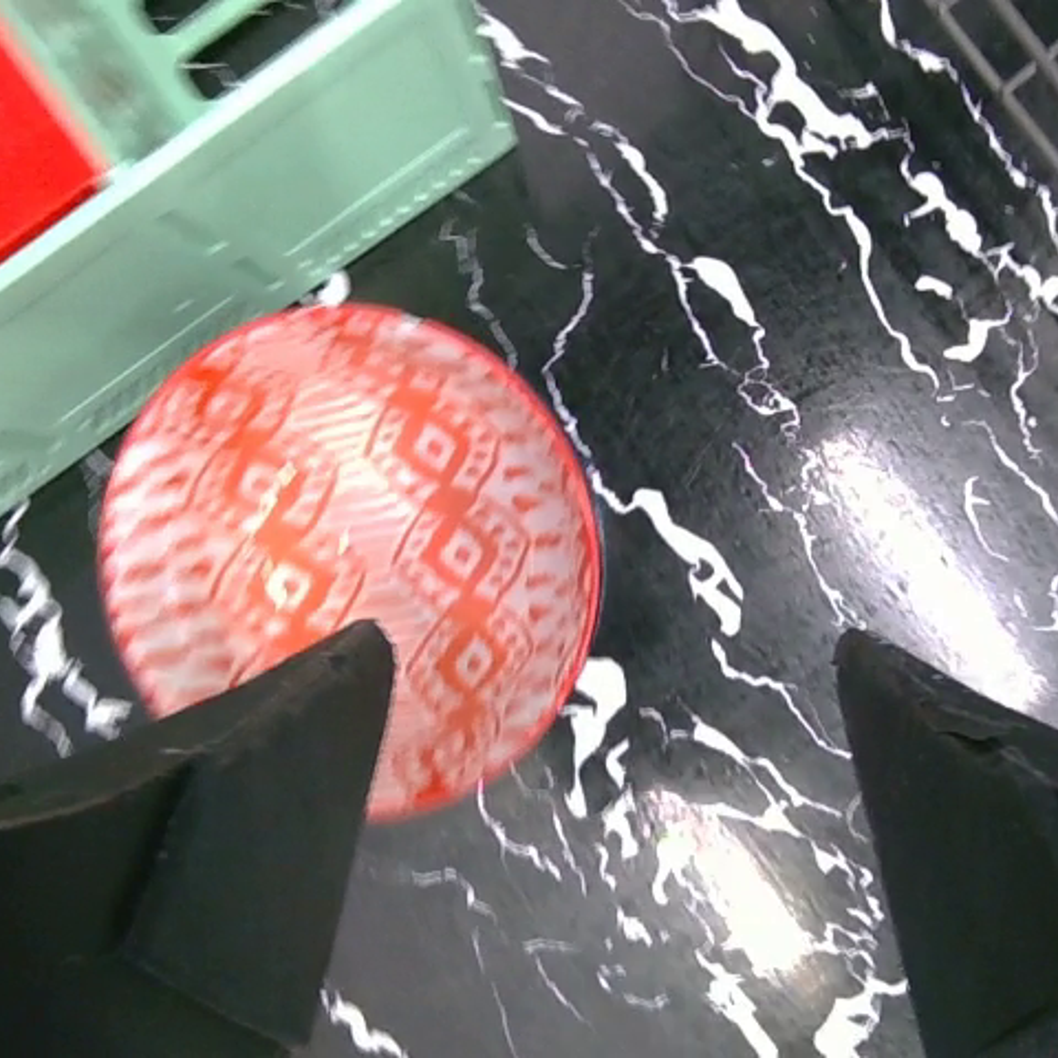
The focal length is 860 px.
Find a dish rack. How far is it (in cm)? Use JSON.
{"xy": [256, 148], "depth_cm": 18.8}
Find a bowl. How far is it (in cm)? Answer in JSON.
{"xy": [344, 463], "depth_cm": 22.2}
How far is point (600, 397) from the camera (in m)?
0.264
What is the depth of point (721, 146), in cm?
26.1
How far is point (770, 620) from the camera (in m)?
0.266
